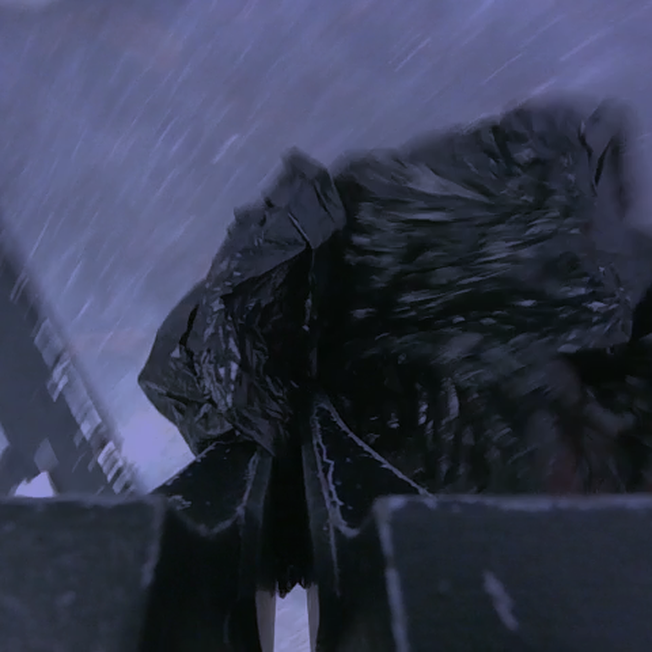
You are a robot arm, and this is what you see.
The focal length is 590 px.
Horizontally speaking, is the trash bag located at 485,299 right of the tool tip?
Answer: Yes.
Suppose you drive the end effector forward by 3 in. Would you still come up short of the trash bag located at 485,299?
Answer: No.
